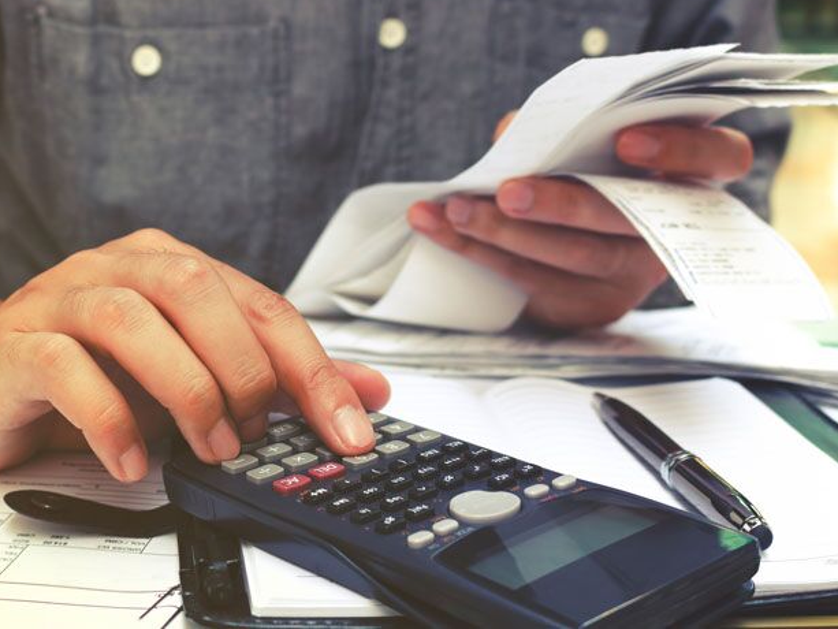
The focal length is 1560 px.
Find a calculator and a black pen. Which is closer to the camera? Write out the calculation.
Calculator: pixel (468, 532), depth ~ 39.5 cm
Black pen: pixel (682, 469), depth ~ 44.2 cm
Compare the depths: 39.5 < 44.2
Answer: calculator
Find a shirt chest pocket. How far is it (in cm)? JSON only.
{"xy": [164, 130], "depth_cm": 75.7}
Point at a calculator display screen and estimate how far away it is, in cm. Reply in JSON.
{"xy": [557, 544], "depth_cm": 39.0}
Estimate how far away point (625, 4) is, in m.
0.806
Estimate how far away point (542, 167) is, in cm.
54.4
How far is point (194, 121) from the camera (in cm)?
76.0
